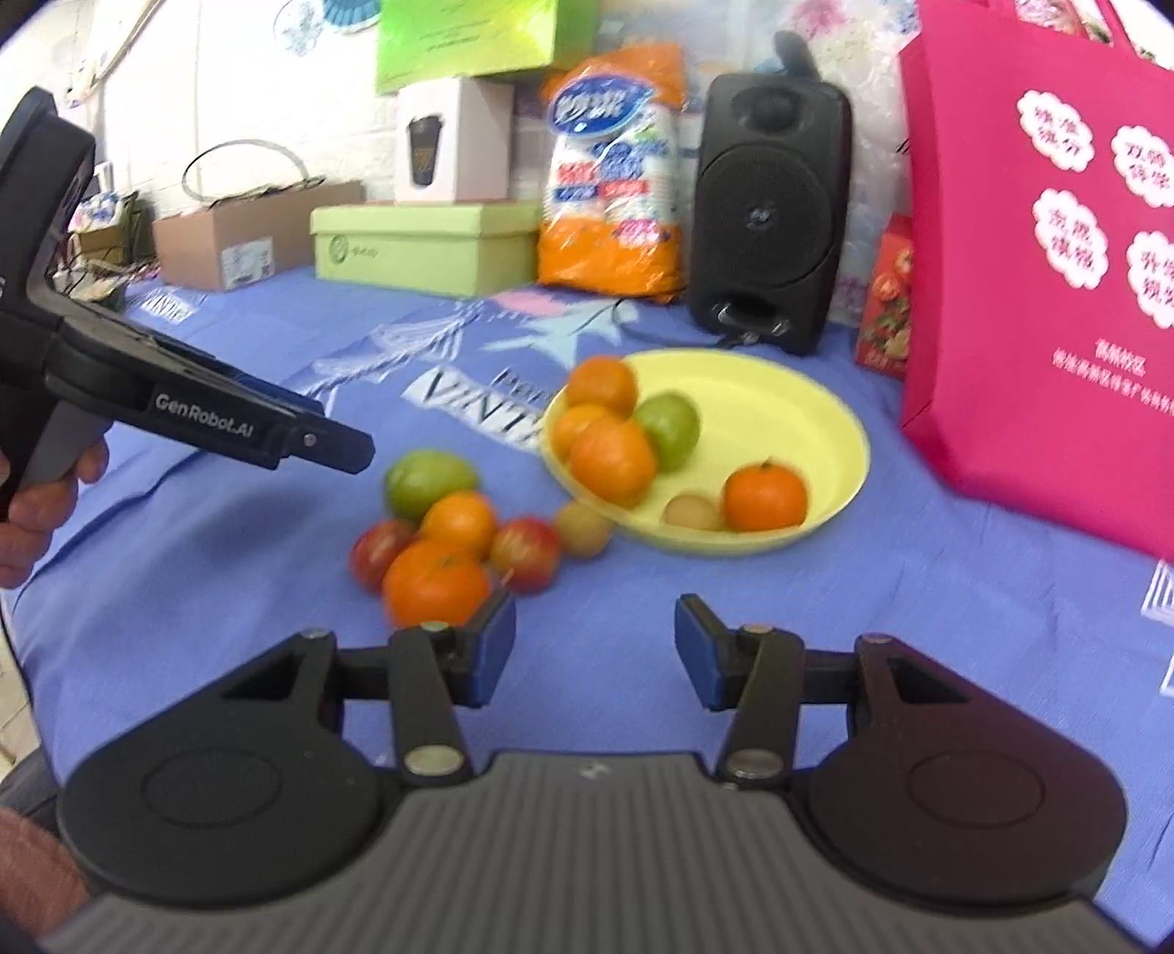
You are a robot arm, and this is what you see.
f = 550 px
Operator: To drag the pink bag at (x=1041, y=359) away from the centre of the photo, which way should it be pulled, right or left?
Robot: Right.
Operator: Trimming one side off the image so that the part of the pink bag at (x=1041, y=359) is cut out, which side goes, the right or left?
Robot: Right.
